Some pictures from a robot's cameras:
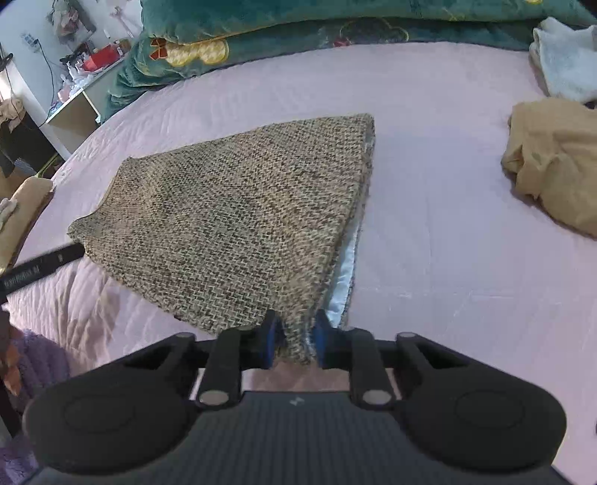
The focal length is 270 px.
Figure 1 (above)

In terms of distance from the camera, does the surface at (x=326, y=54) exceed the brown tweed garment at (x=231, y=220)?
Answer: Yes.
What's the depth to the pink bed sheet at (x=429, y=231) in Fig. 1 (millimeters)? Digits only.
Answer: 197
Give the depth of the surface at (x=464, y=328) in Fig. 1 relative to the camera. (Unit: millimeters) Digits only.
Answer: 151
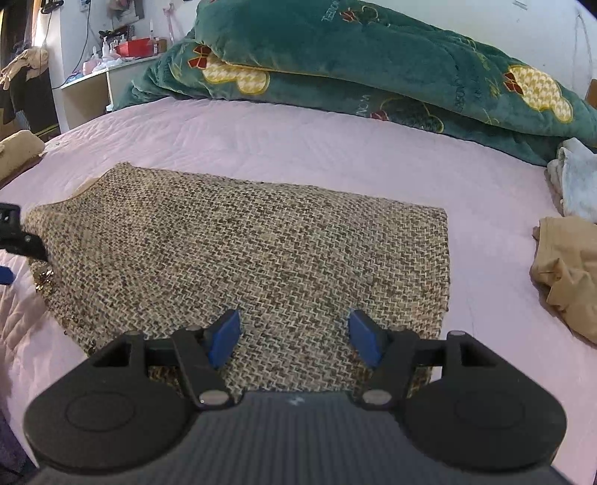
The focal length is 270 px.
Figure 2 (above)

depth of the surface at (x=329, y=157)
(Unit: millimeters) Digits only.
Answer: 381
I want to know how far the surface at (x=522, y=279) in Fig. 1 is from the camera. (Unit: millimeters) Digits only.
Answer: 151
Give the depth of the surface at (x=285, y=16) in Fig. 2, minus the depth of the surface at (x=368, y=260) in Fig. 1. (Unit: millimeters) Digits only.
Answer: 306
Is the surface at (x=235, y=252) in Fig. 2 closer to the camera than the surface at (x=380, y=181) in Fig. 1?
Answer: Yes.
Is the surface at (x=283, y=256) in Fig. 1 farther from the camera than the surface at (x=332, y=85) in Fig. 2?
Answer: No.
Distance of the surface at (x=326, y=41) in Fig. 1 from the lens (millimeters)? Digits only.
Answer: 504
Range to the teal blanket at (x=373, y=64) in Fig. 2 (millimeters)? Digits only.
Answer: 490
